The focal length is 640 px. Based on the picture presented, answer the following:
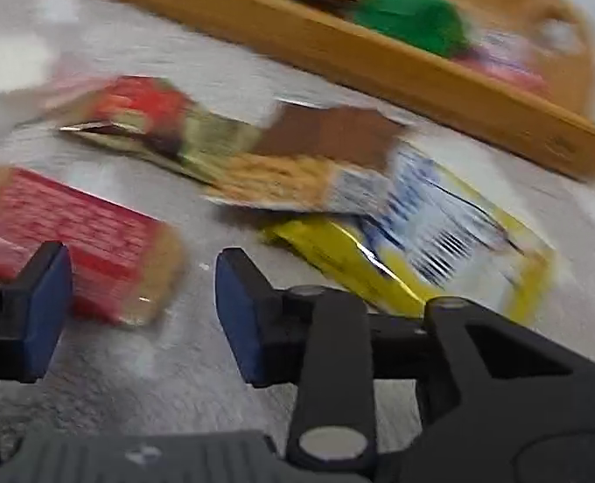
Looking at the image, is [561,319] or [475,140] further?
[475,140]

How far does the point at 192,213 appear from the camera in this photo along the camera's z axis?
0.204 m

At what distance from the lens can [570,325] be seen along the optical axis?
21.5 centimetres

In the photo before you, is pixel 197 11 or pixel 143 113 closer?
pixel 143 113

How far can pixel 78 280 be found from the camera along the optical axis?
162 mm

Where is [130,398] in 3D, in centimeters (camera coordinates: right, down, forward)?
(-3.9, 4.0, 15.6)

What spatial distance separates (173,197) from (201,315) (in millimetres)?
46

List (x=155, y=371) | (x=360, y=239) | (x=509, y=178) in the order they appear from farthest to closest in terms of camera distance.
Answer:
(x=509, y=178)
(x=360, y=239)
(x=155, y=371)

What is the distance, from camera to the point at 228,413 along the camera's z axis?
162 millimetres

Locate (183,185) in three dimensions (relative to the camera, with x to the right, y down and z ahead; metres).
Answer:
(-0.037, -0.018, 0.211)

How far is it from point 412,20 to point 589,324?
0.153 meters

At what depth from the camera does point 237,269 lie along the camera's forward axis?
0.122m

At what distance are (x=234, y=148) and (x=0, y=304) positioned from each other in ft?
0.447

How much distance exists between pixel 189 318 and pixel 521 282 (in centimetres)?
10.5

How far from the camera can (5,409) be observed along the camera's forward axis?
0.142m

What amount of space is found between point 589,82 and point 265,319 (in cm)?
25.5

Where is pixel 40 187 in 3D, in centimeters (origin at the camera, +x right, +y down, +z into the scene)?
(-7.1, -1.4, 17.2)

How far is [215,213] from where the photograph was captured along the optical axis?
206 mm

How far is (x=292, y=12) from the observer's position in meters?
0.263

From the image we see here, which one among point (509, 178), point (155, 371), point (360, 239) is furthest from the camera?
point (509, 178)

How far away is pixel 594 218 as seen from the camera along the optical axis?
10.46 inches

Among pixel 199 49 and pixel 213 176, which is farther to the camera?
pixel 199 49

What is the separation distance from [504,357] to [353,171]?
0.386ft
